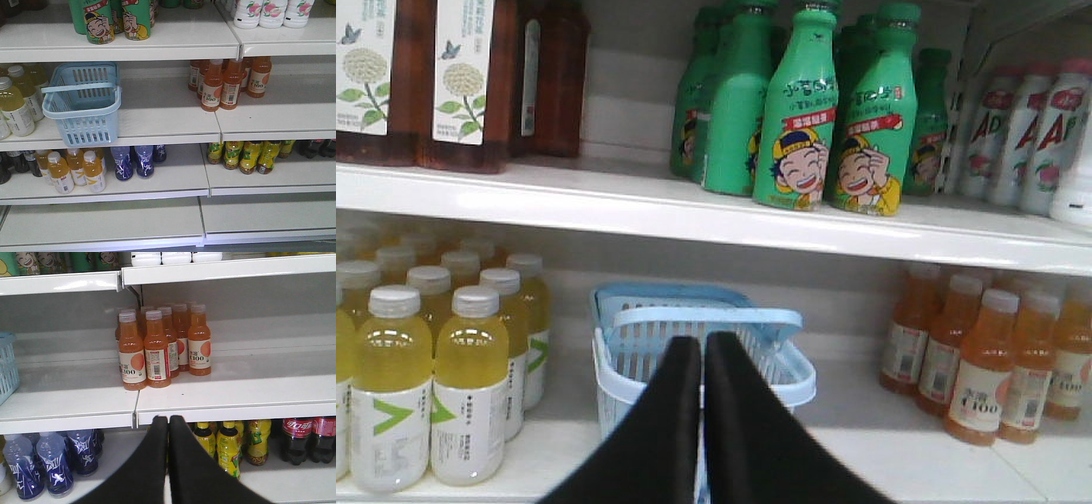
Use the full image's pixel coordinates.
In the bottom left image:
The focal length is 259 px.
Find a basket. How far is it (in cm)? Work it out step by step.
Location: (8, 364)
Endpoints: (10, 332), (10, 396)
Apparent size = 396 - 332 = 64 px
True size ~ 16.9 cm
Distance from the camera = focal length * true size / apparent size = 259 * 16.9 / 64 = 68.4 cm
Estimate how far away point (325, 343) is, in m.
0.874
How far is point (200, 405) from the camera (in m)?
0.589
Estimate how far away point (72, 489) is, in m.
0.768
